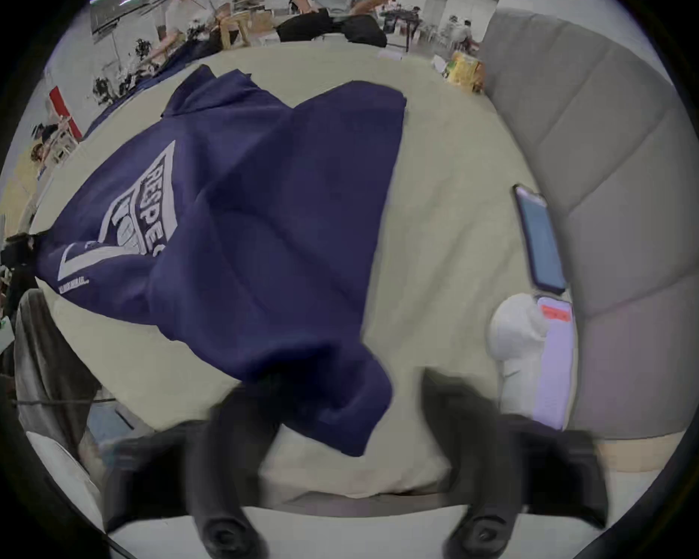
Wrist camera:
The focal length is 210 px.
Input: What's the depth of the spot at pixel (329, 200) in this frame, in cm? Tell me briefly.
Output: The spot at pixel (329, 200) lies at roughly 17.4 centimeters from the camera.
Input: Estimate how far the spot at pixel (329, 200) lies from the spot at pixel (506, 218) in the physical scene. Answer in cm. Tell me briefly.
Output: Straight-line distance, the spot at pixel (506, 218) to the spot at pixel (329, 200): 21.9 centimeters.
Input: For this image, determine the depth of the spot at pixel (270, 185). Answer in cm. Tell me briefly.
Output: In camera coordinates, the spot at pixel (270, 185) has a depth of 16.4 centimeters.
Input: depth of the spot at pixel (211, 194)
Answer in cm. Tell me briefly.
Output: The spot at pixel (211, 194) has a depth from the camera of 14.7 centimeters.
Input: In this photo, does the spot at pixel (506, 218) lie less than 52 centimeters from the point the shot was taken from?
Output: yes
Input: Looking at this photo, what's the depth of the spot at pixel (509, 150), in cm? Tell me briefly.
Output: Seen from the camera, the spot at pixel (509, 150) lies at a depth of 28.2 centimeters.
